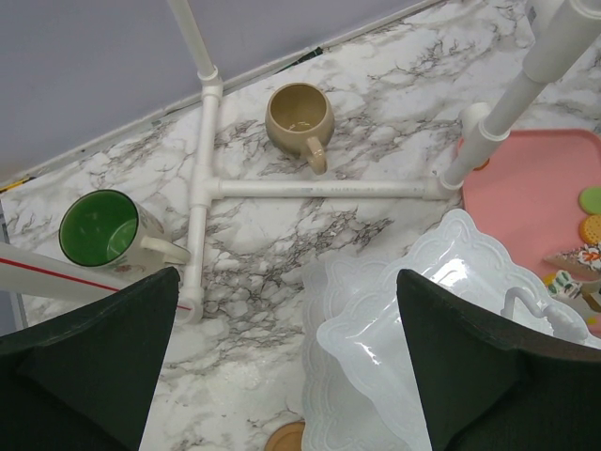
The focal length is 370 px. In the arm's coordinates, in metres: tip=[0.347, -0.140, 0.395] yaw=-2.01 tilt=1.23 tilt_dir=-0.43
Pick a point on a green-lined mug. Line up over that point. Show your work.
Green-lined mug: pixel (107, 234)
Where the gripper would land: (310, 339)
Error right in the picture ~ -0.280 m
Error up in the picture ~ 0.138 m
Picture right, in the arm's axes = (cos(yaw), sin(yaw)) = (cos(-2.01), sin(-2.01)) = (-0.425, -0.905)
Picture up, in the arm's axes = (-sin(yaw), cos(yaw)) = (0.905, -0.425)
Move = error right * picture right + error up * picture up = -0.280 * (-0.425, -0.905) + 0.138 * (0.905, -0.425) = (0.244, 0.195) m
Target = tip + move = (0.347, -0.140) + (0.244, 0.195) = (0.591, 0.055) m
Length of the move = sqrt(0.244**2 + 0.195**2) = 0.312 m
Lined up before moving (within 0.02 m)? 0.312 >= 0.02, so no
